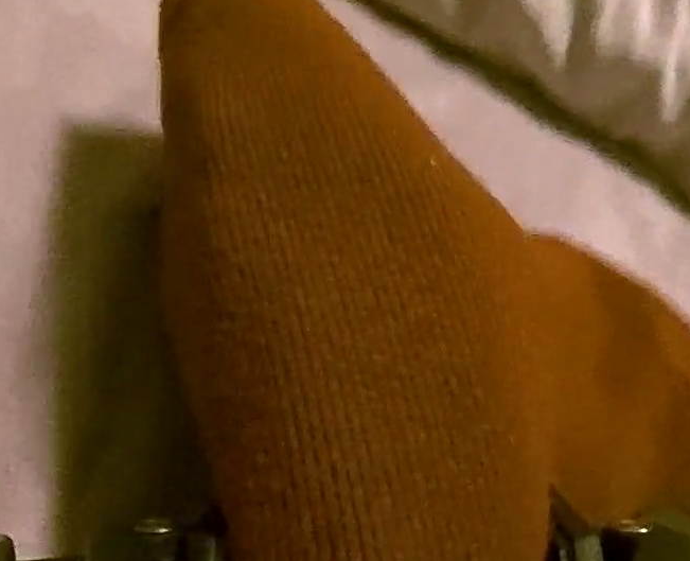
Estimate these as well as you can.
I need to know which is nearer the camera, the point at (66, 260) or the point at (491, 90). point at (66, 260)
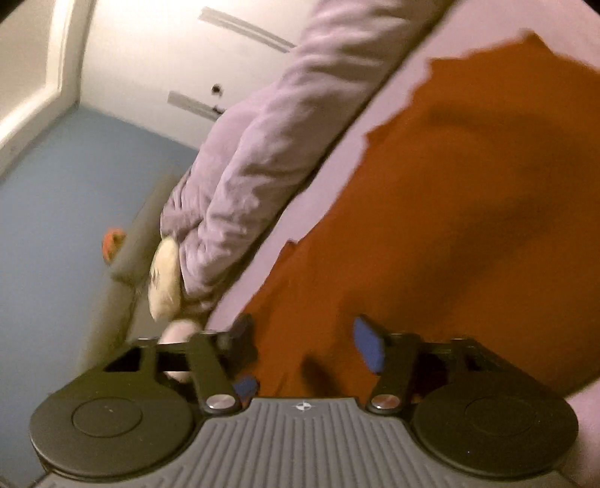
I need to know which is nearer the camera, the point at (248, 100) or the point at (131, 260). point at (248, 100)
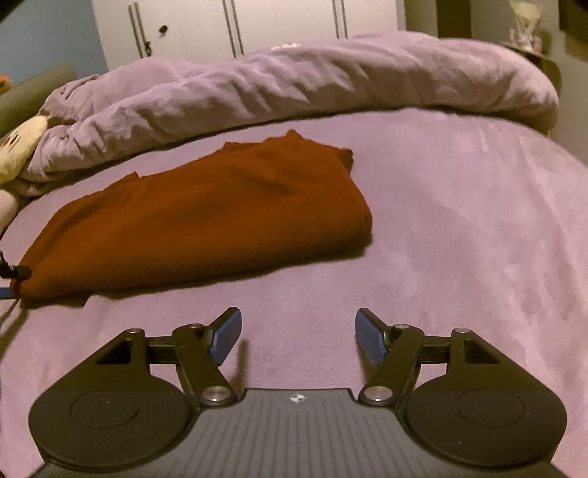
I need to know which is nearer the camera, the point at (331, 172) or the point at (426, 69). point at (331, 172)
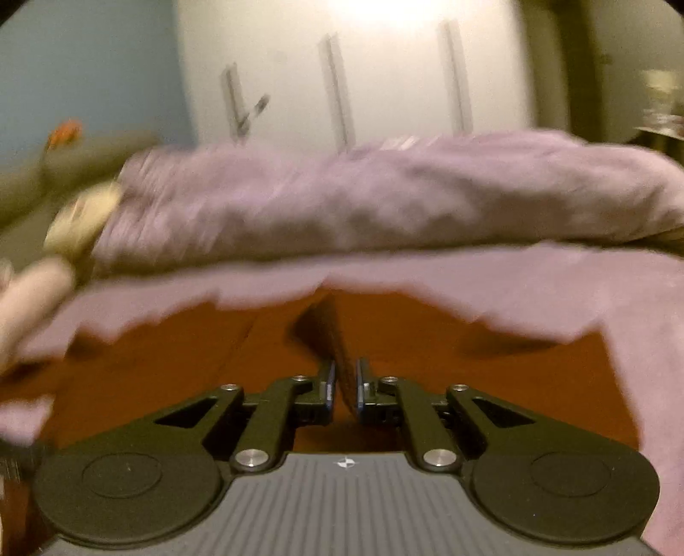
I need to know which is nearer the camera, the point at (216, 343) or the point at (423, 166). point at (216, 343)
